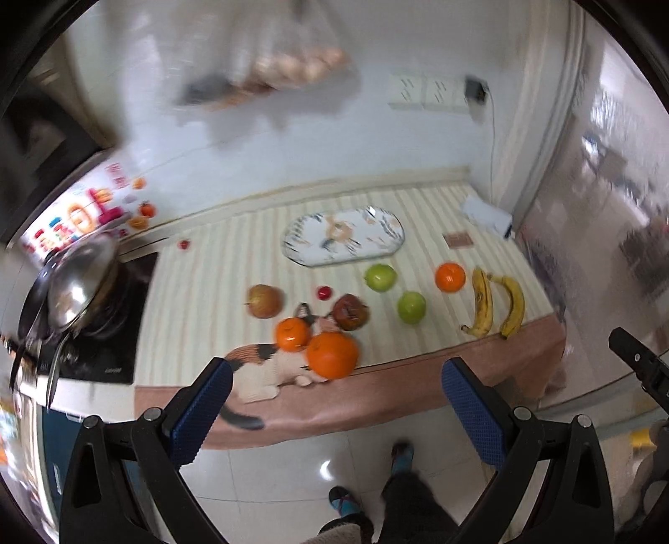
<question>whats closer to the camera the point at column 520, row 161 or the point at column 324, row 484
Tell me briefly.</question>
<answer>Looks like the point at column 520, row 161.</answer>
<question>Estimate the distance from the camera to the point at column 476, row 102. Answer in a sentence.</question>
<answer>The camera is 47.9 cm from the point at column 476, row 102.</answer>
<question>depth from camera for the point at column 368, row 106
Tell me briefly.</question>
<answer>Roughly 49.3 cm.</answer>
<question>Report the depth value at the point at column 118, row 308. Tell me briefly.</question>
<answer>Approximately 48.7 cm.</answer>
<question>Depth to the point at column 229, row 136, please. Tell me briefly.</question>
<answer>49.4 cm or so.</answer>
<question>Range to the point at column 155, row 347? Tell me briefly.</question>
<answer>Maybe 46.3 cm.</answer>
